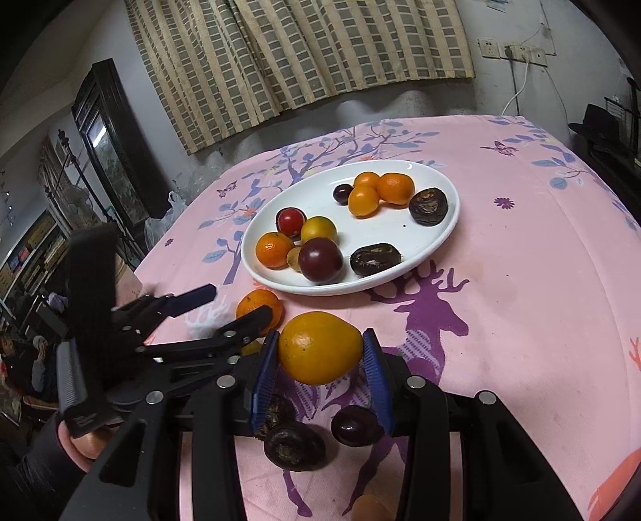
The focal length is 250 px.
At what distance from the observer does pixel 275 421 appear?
0.471 ft

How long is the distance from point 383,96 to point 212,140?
0.822 metres

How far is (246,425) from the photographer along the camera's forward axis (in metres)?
0.062

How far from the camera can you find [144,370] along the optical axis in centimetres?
10.1

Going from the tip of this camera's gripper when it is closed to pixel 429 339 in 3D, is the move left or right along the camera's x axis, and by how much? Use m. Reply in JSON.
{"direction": "right", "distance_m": 0.078}

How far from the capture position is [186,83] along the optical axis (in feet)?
2.550

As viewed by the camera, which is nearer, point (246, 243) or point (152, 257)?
point (246, 243)

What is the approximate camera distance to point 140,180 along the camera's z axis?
46.06 inches

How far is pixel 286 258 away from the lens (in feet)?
0.849

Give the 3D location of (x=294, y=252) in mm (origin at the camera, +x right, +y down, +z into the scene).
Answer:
(-28, -21, 245)

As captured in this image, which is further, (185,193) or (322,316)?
(185,193)

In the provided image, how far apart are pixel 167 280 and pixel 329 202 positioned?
0.302 m

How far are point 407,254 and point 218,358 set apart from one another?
18.4 centimetres

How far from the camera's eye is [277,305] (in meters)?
0.220

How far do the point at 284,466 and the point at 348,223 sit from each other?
0.258 metres

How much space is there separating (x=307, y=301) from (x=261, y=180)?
0.372 metres

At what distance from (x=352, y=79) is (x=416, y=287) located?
3.032ft

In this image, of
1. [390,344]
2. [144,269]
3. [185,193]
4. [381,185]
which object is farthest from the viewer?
[185,193]

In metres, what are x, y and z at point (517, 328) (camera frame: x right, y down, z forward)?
(0.145, 0.041, 0.137)

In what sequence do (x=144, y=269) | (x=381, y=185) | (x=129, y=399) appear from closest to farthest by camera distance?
(x=129, y=399) → (x=381, y=185) → (x=144, y=269)

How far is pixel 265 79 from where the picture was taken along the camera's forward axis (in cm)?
71.5

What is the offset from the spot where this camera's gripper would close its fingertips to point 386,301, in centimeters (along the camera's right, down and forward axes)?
(5.3, -1.2, 7.4)

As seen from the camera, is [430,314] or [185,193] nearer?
[430,314]

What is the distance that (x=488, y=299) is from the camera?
16.4cm

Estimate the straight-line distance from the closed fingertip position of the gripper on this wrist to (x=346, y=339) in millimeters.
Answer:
22

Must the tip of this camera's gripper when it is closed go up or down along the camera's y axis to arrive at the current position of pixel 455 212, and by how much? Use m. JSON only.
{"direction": "up", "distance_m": 0.092}

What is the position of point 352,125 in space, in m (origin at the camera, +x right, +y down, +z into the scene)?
(0.133, -0.643, 0.935)
